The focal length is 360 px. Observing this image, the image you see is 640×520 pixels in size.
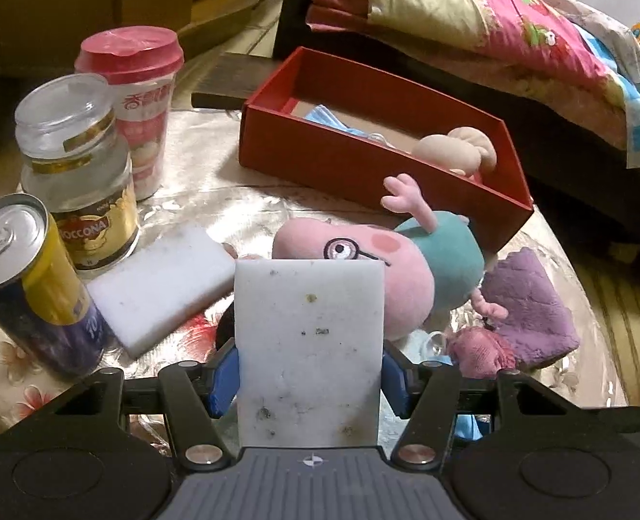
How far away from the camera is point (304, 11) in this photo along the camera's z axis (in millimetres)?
455

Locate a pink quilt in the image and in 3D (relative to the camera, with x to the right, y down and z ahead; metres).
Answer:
[482, 12], at (0.251, -0.380, 0.414)

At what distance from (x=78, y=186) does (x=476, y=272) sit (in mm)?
265

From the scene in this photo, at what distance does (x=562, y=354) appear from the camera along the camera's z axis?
23.1 centimetres

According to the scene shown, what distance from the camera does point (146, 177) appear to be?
26.3 centimetres

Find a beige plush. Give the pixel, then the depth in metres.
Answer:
[453,152], 0.347 metres

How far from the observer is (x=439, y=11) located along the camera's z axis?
0.418 metres

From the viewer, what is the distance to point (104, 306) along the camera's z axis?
0.199 meters

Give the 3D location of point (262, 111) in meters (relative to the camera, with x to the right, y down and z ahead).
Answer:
(-0.048, -0.127, 0.286)

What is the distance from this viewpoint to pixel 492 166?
37.4cm

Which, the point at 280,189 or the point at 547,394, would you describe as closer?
the point at 547,394

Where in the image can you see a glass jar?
[77,166]

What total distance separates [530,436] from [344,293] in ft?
0.266

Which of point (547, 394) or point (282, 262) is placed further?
point (282, 262)

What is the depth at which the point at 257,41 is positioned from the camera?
1.099 metres

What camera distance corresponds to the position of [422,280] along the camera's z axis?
0.694 feet

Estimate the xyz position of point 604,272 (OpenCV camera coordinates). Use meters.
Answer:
(0.858, 0.035, 0.835)

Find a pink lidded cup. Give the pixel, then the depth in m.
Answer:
[140,99], 0.202 m

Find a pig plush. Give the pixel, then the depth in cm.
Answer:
(407, 286), 20.3 cm

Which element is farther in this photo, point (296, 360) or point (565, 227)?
point (565, 227)

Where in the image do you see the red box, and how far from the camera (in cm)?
(362, 166), 31.1 cm

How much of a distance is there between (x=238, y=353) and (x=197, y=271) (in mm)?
124

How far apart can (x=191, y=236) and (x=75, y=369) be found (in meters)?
0.125
